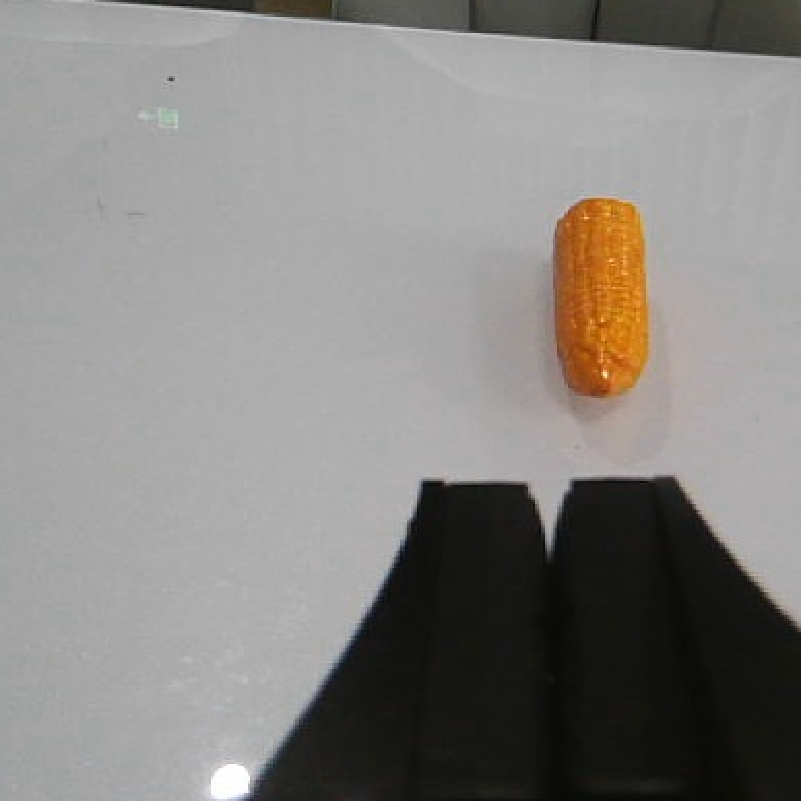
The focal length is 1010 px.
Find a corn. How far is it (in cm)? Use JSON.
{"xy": [601, 294], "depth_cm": 42.6}
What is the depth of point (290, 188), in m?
0.585
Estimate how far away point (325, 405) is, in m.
0.409
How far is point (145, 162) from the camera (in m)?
0.605
